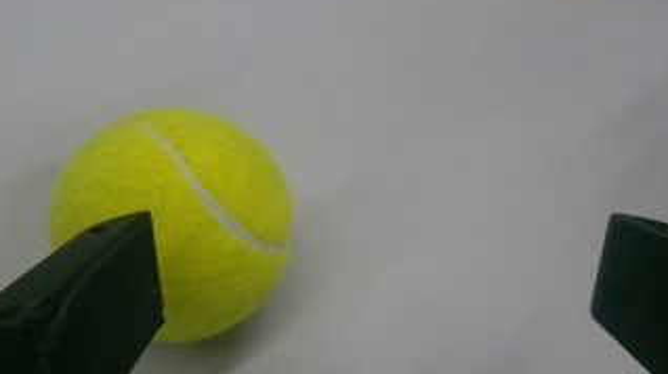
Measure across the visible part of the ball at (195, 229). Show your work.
Real size ≈ 6.2 cm
Opposite edges: (92, 137), (267, 294)
Size in pixels = √((267 − 92)² + (294 − 137)²) = 235 px
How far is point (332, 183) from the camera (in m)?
0.199
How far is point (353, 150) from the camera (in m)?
0.210
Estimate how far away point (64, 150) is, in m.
0.175
